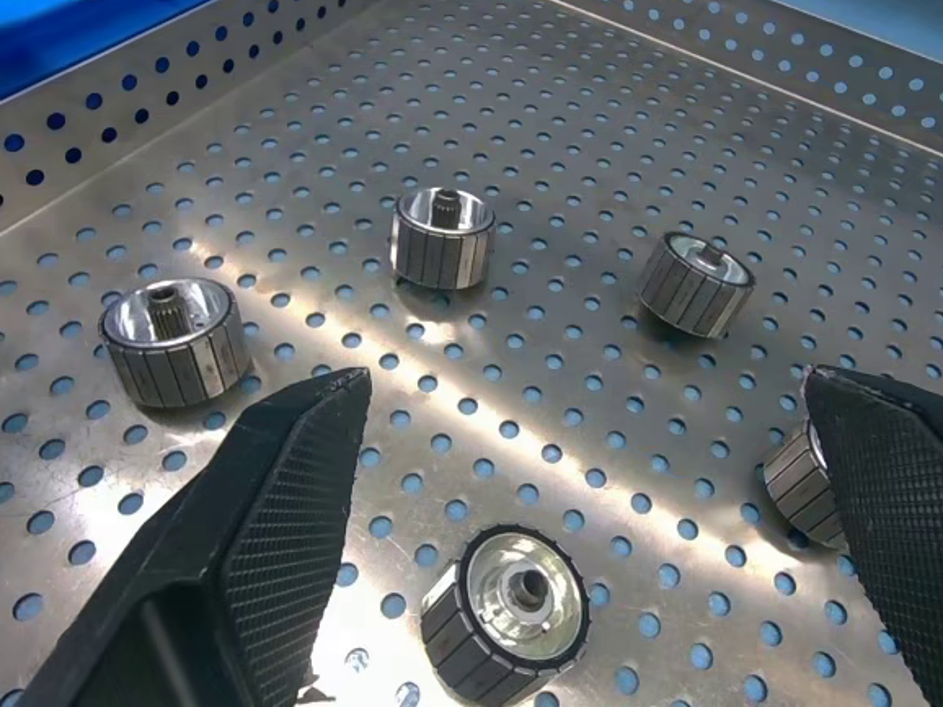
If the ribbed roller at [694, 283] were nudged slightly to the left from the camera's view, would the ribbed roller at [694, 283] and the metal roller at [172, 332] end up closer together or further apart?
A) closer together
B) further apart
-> A
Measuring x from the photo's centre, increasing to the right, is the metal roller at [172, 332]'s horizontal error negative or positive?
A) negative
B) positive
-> A
